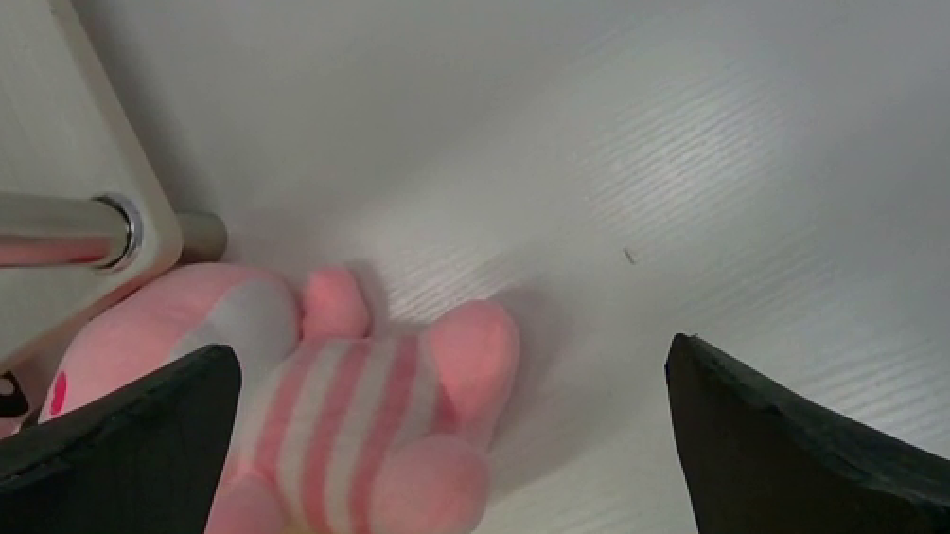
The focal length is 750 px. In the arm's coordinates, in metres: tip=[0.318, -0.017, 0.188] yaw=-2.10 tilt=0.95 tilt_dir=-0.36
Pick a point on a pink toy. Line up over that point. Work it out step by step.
Pink toy: at (362, 434)
Spot straight below the gripper: (561, 327)
Offset right in the image ≈ -0.060 m
Offset up in the image ≈ -0.034 m
Image right, in the arm's axes = (cos(yaw), sin(yaw)) = (cos(-2.10), sin(-2.10)) = (-0.505, -0.863)
Image up, in the arm's axes = (-sin(yaw), cos(yaw)) = (0.863, -0.505)
Move = offset right * image right + offset up * image up = -0.060 * (-0.505, -0.863) + (-0.034) * (0.863, -0.505) = (0.001, 0.069) m
New position = tip + move = (0.318, -0.017) + (0.001, 0.069) = (0.319, 0.052) m
Length of the move = sqrt(0.001^2 + 0.069^2) = 0.069 m
Lined up before moving (within 0.02 m)? 0.069 >= 0.02, so no
